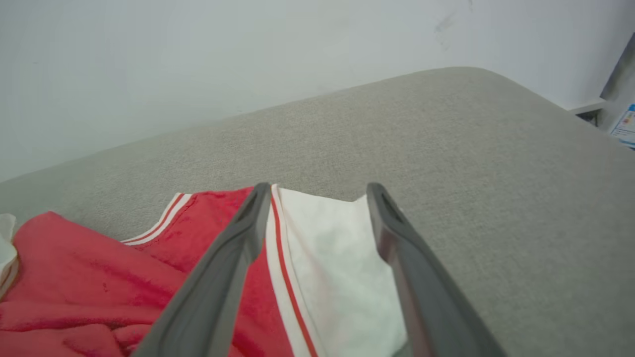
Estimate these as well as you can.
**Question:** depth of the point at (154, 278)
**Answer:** around 16.8 centimeters

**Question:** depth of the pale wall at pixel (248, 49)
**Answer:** around 49.0 centimeters

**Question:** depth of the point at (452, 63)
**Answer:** around 54.8 centimeters

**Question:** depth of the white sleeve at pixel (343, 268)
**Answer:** around 15.8 centimeters

